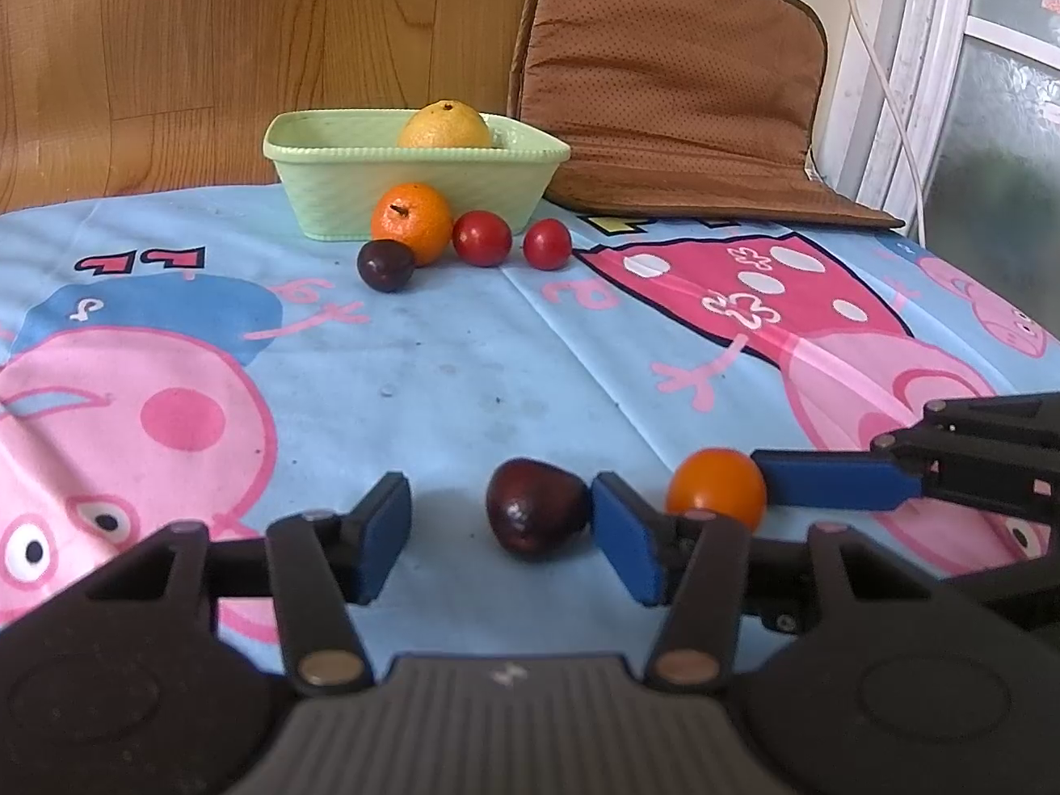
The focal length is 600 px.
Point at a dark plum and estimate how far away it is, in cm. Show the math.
Pixel: (535, 506)
Opposite edges: (486, 495), (585, 528)
Size in the image = sqrt((585 - 486)**2 + (528 - 495)**2) = 104 px
True size ~ 2.7 cm
Distance = focal length * true size / size in the image = 600 * 2.7 / 104 = 15.6 cm
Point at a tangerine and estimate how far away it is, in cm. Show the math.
Pixel: (412, 220)
Opposite edges: (380, 200), (450, 241)
Size in the image = sqrt((450 - 380)**2 + (241 - 200)**2) = 81 px
True size ~ 4.0 cm
Distance = focal length * true size / size in the image = 600 * 4.0 / 81 = 29.6 cm
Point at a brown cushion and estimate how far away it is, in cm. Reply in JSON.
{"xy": [670, 75], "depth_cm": 50.4}
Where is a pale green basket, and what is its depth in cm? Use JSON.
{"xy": [412, 171], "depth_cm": 28.9}
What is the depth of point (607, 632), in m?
0.137
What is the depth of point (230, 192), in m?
0.371
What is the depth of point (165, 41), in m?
0.354
